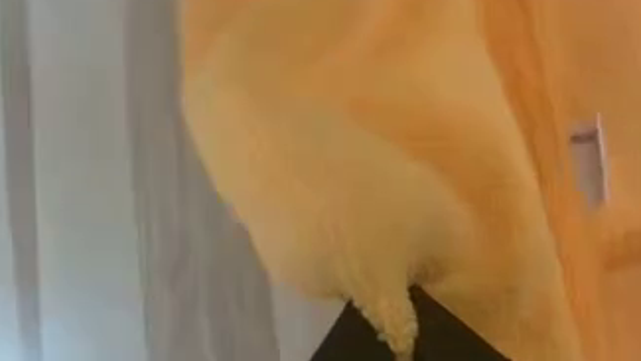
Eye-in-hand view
camera to the spot at pixel (x=444, y=342) distance pls
Answer: Around 3.2 inches
camera to the spot at pixel (x=26, y=113) distance pls
Answer: Around 9.5 inches
camera to the spot at pixel (x=223, y=285) distance pls
Answer: Around 7.7 inches
camera to the spot at pixel (x=66, y=150) distance pls
Answer: Around 9.0 inches
camera to the spot at pixel (x=162, y=184) distance pls
Answer: Around 8.3 inches
camera to the spot at pixel (x=10, y=348) distance pls
Answer: Around 8.6 inches
Length of the straight line joining the spot at pixel (x=223, y=285) and the spot at pixel (x=162, y=184)?
Answer: Around 1.6 inches
